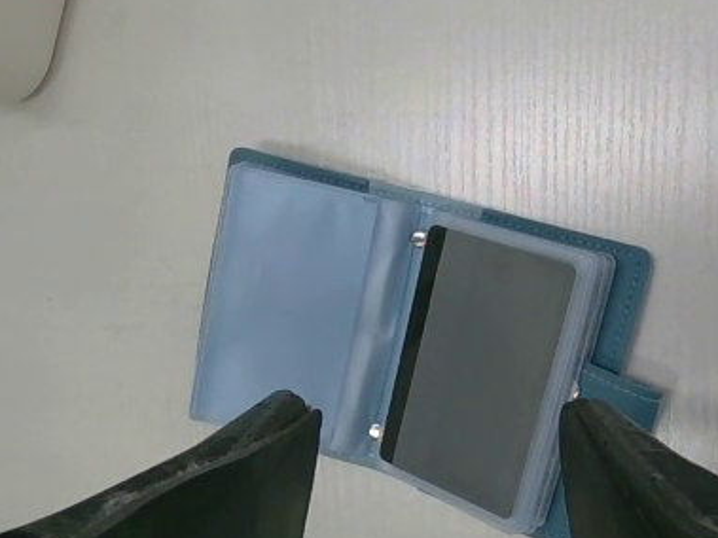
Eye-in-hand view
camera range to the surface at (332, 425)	0.270 meters
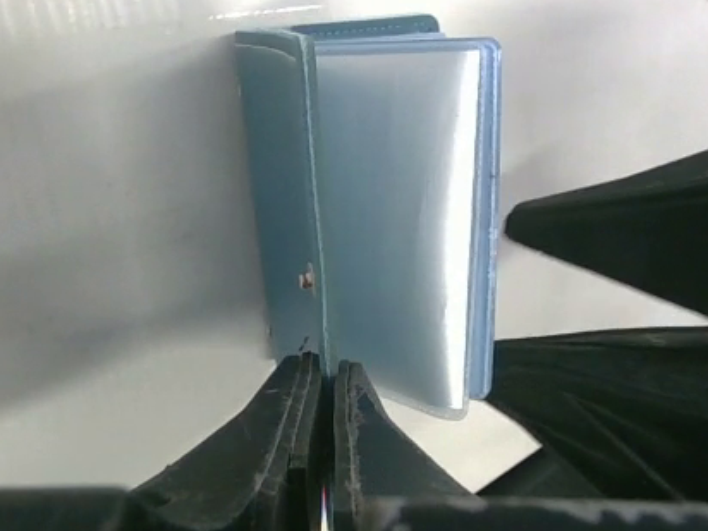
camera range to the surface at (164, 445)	0.202 meters
